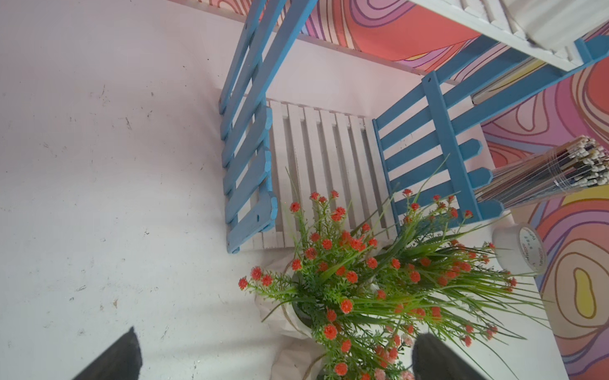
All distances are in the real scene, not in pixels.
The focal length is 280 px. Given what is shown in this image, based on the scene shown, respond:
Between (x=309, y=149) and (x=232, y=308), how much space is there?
251mm

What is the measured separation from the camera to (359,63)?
60.0 centimetres

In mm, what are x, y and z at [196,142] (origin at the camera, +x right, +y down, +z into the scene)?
(-147, -61, 363)

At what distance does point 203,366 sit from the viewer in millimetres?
289

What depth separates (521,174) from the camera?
0.592m

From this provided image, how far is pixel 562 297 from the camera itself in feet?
2.250

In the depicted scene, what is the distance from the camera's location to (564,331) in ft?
2.232

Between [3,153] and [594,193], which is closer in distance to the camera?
[3,153]

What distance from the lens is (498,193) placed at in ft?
2.054

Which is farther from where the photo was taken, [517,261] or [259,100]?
[517,261]

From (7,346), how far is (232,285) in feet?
0.686

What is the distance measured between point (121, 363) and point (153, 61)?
0.392 m

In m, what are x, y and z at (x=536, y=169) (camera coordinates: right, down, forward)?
(0.428, -0.036, 0.573)

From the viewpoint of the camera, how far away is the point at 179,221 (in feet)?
1.052

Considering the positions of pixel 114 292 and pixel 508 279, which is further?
pixel 508 279

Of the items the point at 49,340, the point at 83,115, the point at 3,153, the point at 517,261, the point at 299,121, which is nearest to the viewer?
the point at 49,340

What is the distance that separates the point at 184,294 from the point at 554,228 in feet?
2.660

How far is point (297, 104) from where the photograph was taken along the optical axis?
0.478 m

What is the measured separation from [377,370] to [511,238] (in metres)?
0.520

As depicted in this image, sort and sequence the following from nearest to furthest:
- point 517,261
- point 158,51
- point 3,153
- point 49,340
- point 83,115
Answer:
point 49,340, point 3,153, point 83,115, point 158,51, point 517,261

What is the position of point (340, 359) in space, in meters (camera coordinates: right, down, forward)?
(0.027, 0.124, 0.221)

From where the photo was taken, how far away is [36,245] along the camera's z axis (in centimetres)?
24.4

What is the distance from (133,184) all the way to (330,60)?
0.422m
